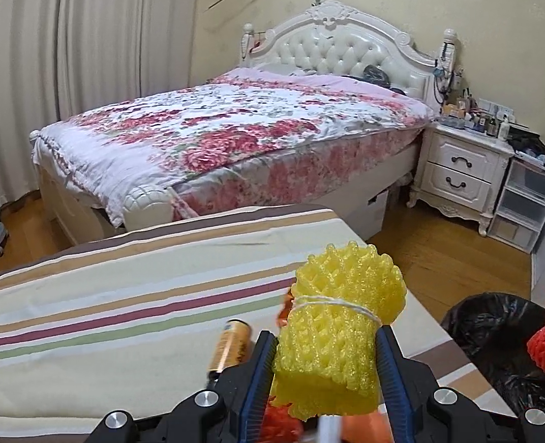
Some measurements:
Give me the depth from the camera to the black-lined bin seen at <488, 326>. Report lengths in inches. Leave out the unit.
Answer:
13.8
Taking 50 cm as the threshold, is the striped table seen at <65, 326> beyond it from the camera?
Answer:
No
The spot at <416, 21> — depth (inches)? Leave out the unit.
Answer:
66.5
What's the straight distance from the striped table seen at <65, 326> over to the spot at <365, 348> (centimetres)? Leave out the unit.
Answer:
29.7
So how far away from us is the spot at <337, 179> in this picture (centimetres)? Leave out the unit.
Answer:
105.1
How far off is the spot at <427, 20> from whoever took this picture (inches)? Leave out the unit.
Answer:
64.6
